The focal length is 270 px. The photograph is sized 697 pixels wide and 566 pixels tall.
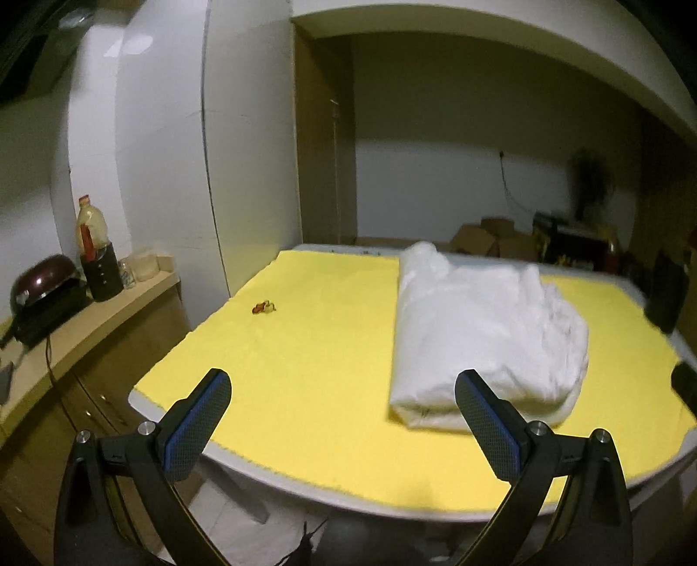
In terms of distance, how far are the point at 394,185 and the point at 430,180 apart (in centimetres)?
27.5

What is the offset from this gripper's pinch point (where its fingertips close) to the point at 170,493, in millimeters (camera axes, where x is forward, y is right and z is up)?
(-89, -42, -14)

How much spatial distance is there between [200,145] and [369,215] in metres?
1.696

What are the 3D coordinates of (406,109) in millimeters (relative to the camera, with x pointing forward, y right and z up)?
(1559, 455, 1333)

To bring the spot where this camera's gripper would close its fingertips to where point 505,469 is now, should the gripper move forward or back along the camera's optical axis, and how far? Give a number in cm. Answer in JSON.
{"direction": "back", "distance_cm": 7.2}

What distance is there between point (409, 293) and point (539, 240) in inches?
69.24

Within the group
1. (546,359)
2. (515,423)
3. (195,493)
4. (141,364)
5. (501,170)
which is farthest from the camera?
(501,170)

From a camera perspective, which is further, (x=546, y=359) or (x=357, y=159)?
(x=357, y=159)

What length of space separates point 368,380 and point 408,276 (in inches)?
8.23

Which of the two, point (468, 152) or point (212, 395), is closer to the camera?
point (212, 395)

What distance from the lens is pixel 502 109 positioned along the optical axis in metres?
1.338

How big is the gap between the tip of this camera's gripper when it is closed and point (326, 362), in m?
0.301

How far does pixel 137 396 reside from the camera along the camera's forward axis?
0.328m

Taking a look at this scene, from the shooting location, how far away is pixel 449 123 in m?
1.526

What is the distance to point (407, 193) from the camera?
1879 mm

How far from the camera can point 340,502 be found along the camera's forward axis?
219 millimetres

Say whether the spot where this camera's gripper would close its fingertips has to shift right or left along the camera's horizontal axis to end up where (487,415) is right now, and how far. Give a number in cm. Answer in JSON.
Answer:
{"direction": "right", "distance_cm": 4.9}

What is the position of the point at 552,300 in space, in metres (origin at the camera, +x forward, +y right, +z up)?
(0.341, 0.344, -0.010)

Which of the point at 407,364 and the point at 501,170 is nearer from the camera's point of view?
the point at 407,364

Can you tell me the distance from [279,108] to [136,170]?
494mm

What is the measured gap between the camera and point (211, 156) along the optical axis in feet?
1.594

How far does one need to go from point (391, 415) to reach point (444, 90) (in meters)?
2.058

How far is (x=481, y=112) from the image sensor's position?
1.405 meters

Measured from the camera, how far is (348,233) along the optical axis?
1816 mm

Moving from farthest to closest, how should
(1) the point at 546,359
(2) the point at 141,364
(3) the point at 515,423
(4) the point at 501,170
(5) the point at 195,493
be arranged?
(4) the point at 501,170, (5) the point at 195,493, (2) the point at 141,364, (1) the point at 546,359, (3) the point at 515,423

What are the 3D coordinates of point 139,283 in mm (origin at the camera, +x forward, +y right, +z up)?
(581, -561, 31)

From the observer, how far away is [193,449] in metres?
0.067
